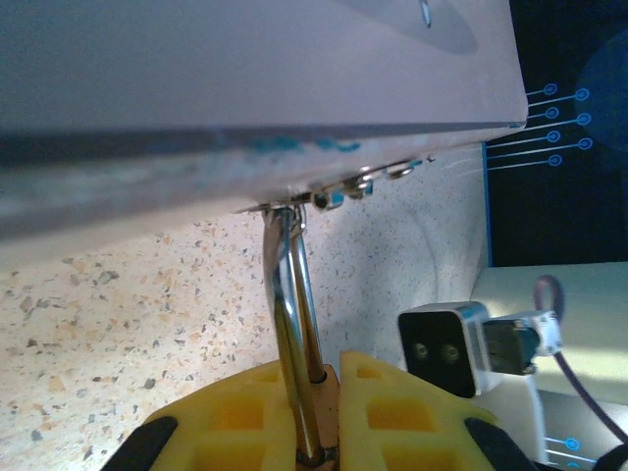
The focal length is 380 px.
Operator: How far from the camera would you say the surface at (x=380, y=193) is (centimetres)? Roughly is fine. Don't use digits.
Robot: Twenty-seven centimetres.
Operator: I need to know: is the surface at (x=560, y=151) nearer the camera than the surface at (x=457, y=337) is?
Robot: Nope.
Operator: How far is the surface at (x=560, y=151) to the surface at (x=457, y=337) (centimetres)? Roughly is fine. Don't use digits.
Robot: Fifty-four centimetres.
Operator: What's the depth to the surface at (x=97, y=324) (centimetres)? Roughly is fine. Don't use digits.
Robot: Eleven centimetres.
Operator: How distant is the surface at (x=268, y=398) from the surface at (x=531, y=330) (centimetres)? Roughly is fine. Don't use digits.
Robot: Fifteen centimetres.
